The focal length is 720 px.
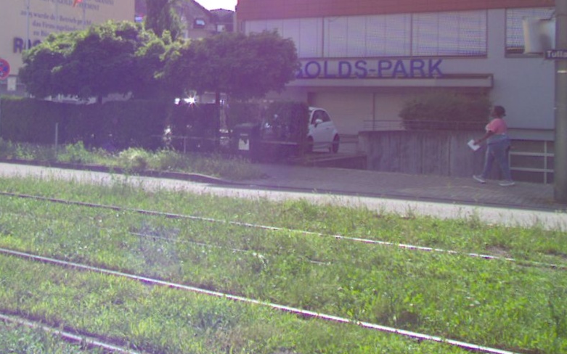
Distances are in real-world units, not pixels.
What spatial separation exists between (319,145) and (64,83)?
26.5 feet

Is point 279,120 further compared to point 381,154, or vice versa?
point 381,154

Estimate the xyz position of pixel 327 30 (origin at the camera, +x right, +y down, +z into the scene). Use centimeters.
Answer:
(210, -682, 3557)

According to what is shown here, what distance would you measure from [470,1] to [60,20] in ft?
67.2

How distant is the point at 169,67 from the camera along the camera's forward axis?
20706mm

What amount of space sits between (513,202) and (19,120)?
53.8ft

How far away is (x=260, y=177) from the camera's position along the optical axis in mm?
16979

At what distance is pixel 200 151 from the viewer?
21.5m

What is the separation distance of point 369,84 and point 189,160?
17372 millimetres

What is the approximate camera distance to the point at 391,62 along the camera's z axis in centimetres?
3443

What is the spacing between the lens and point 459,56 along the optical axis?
33.9m

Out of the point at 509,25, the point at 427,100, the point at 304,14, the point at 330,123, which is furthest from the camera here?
the point at 304,14

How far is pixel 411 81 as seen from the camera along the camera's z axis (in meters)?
33.3

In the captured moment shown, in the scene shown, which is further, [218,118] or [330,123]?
[330,123]

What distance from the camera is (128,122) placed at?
2209 cm

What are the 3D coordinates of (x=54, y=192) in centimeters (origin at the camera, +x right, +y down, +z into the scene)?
(-351, 29, 1095)

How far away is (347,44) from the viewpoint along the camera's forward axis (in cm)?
3533

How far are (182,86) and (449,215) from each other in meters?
10.7

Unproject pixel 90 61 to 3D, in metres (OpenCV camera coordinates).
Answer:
(-5.95, -3.45, 21.86)

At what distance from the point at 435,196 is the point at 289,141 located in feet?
19.1

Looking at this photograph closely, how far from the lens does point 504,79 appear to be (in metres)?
33.3

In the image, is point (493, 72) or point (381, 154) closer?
point (381, 154)

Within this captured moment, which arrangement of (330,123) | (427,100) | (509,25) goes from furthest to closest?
(509,25) > (427,100) > (330,123)
